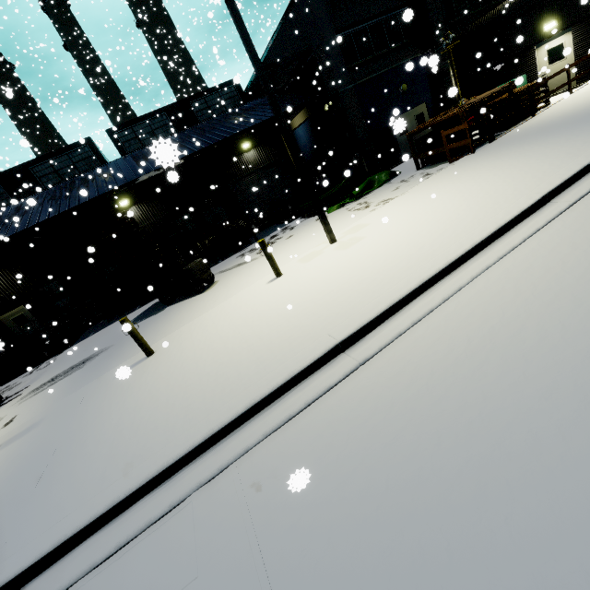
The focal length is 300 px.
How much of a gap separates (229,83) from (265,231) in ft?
45.2

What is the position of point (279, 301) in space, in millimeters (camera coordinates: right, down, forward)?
(-353, 161, 6852)

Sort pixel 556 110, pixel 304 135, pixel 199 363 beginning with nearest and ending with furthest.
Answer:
pixel 199 363, pixel 556 110, pixel 304 135

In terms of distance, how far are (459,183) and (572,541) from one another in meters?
8.86

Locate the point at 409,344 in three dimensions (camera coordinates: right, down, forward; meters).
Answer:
(1.57, 0.67, 4.02)

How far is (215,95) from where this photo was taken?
23.5m

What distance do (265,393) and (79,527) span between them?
2.58 meters

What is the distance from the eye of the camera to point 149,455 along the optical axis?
4.01 m

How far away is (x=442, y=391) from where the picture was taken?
10.4 feet

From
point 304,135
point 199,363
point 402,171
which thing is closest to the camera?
point 199,363

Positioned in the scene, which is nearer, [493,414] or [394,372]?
[493,414]

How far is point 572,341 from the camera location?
9.79 ft

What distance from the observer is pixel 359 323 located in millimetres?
4477

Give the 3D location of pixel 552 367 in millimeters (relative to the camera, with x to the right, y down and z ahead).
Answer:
(2484, 698, 2844)

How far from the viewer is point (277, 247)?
13.3m

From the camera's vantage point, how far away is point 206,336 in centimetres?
708

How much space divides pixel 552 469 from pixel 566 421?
462mm

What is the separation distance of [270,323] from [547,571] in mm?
4827

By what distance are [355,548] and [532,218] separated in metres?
5.98

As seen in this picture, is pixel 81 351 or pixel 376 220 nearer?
pixel 376 220

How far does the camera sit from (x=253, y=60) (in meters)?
7.34

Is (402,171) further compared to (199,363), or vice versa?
(402,171)

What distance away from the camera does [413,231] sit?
6895 millimetres
